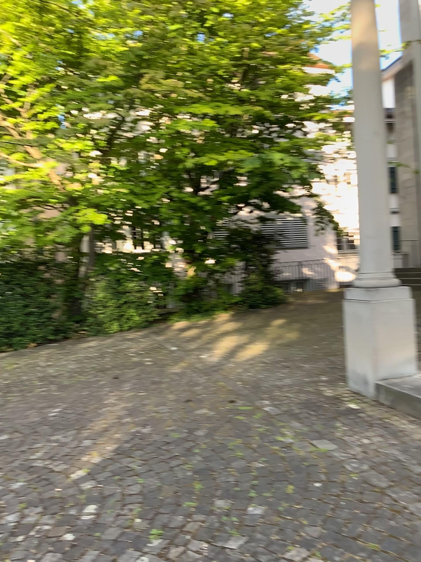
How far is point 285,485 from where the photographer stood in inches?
99.3

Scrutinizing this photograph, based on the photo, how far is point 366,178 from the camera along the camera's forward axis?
399 cm

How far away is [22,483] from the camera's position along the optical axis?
2914 mm

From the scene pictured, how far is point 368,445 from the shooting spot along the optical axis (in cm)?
293

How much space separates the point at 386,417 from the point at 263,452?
41.5 inches

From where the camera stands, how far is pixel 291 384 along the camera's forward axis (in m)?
4.46

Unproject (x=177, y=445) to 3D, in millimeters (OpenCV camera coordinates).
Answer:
(-220, 1175, 3211)

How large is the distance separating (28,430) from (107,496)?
176 cm

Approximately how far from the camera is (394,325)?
3.94 m

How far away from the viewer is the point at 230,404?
4.03m

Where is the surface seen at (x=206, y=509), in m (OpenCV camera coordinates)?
(-0.02, 1.19, 2.36)

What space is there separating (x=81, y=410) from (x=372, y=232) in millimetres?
3100

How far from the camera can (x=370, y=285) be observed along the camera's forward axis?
4.01 metres

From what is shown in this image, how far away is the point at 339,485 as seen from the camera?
246 centimetres

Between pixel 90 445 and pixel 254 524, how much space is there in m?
1.64

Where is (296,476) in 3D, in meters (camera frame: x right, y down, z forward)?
(0.48, 1.13, 2.61)
